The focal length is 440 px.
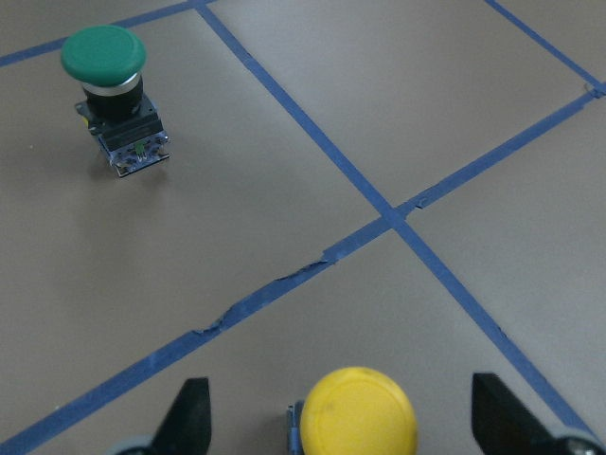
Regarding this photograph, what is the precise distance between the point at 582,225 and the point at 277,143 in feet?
0.678

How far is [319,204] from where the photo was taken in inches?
10.67

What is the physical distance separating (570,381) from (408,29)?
0.935 feet

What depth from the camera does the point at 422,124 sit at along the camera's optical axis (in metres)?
0.315

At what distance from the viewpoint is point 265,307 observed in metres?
0.235

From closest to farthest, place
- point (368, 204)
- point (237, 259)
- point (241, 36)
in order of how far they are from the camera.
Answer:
point (237, 259)
point (368, 204)
point (241, 36)

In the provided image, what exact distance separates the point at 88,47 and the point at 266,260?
0.452ft

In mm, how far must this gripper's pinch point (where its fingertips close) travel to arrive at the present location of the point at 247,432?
70

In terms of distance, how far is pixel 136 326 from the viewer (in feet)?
0.729

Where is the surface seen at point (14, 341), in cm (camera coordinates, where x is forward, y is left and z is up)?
(21.2, 14.0, -5.5)

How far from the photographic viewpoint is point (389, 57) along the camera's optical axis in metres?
0.346

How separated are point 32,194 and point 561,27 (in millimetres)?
443

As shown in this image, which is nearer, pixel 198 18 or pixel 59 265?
pixel 59 265

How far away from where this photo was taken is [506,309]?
0.823 ft

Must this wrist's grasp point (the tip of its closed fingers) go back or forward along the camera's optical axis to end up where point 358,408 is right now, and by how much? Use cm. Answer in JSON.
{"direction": "back", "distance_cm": 1.9}

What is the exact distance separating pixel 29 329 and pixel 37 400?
3.5 cm

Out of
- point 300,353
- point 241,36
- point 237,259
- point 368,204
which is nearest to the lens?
point 300,353

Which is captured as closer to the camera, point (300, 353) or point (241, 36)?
point (300, 353)

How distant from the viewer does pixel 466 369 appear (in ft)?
0.758

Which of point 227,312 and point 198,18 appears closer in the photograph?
point 227,312

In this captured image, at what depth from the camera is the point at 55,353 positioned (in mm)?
211

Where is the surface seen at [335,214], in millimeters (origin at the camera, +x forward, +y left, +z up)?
(269, -19, 8)

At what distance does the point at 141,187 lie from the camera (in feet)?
0.860

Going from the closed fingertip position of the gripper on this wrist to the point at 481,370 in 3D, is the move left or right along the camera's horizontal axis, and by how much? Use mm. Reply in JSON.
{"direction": "right", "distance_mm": 81}

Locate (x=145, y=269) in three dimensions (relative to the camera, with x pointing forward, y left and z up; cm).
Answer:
(23.7, 8.6, -2.3)

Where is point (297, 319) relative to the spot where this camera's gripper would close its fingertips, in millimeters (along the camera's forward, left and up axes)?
(73, 16, 9)

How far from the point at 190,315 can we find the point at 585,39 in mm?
410
